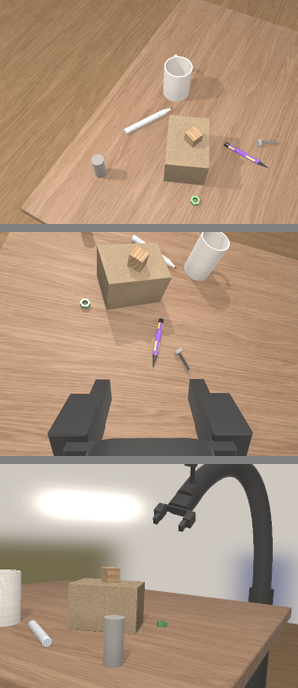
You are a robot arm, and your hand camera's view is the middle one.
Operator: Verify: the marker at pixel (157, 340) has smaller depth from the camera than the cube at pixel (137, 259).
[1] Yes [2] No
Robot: 2
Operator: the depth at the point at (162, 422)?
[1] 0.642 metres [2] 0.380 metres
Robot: 2
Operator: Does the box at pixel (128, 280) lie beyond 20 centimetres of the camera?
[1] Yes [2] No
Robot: 1
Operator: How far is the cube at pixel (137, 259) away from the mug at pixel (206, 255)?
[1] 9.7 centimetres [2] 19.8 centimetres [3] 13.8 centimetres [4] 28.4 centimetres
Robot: 2
